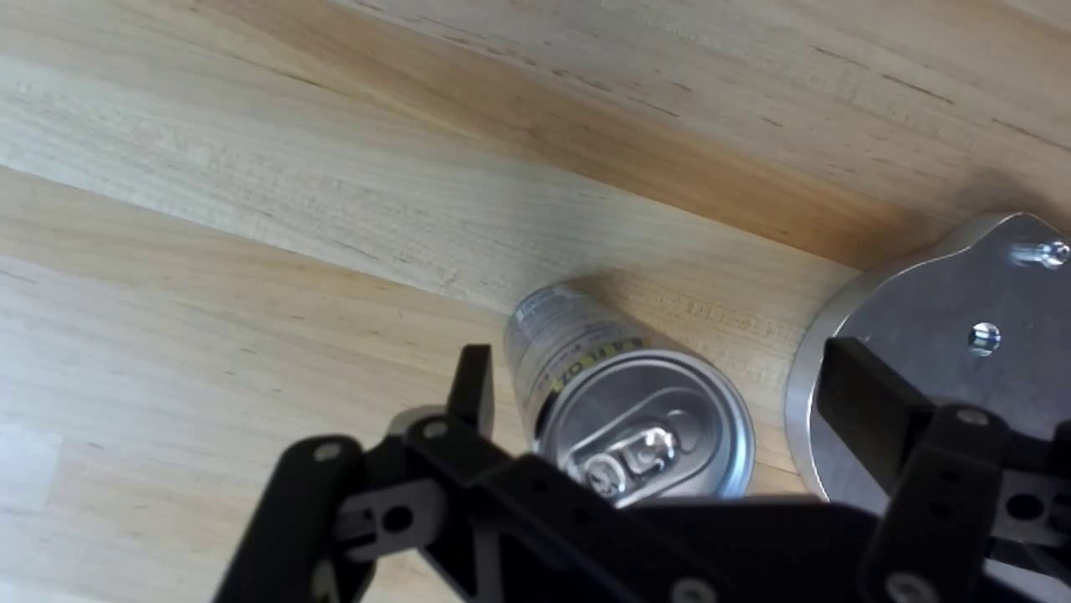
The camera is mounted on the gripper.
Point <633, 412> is 13 cm above the table.
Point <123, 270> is 0 cm above the table.
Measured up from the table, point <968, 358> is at 2 cm.
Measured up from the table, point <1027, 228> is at 2 cm.
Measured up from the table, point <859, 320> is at 2 cm.
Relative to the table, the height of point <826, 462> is 2 cm.
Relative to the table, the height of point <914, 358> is 2 cm.
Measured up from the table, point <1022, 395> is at 2 cm.
